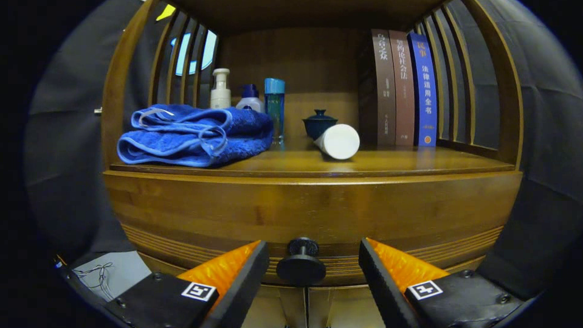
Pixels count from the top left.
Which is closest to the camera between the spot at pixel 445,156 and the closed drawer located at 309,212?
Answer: When the spot at pixel 445,156 and the closed drawer located at 309,212 are compared by distance to the camera, the closer is the closed drawer located at 309,212.
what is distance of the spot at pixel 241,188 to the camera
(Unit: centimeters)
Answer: From the viewpoint of this photo, the spot at pixel 241,188 is 15.5 centimeters away.
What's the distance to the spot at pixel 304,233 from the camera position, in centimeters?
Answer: The depth of the spot at pixel 304,233 is 15.8 centimeters.
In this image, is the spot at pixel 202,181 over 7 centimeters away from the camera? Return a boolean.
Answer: True
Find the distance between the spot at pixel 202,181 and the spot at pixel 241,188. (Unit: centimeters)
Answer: The spot at pixel 241,188 lies at a distance from the spot at pixel 202,181 of about 3.7 centimeters.
